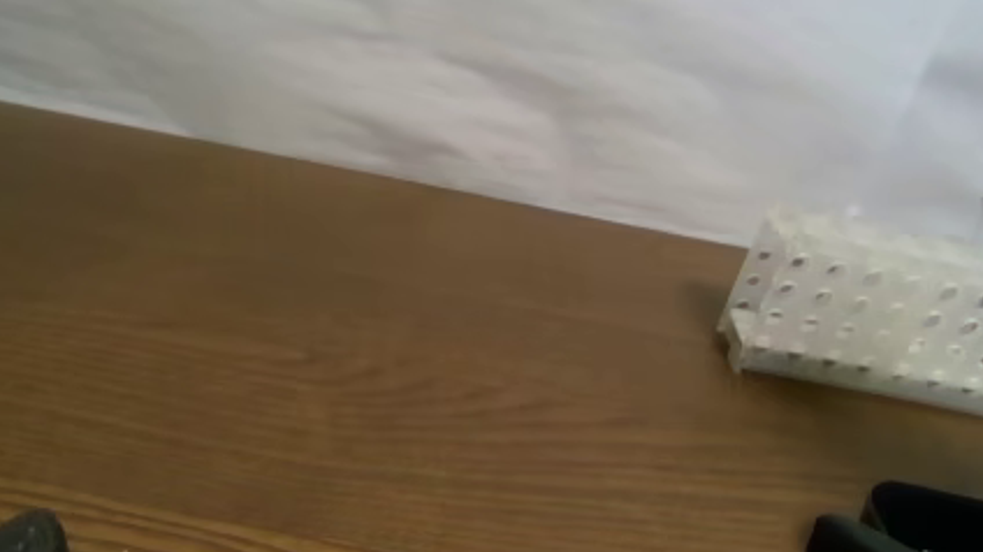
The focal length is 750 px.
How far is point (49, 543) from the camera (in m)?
0.095
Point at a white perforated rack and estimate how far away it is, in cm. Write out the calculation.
Position in the image: (875, 311)
Opposite edges: (885, 394), (915, 236)
Apparent size = sqrt((915 - 885)^2 + (394 - 236)^2) = 161 px
Physical size: about 10.0 cm
Distance from the camera = focal length * physical size / apparent size = 750 * 10.0 / 161 = 46.6 cm
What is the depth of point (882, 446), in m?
0.430
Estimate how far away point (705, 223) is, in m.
0.629
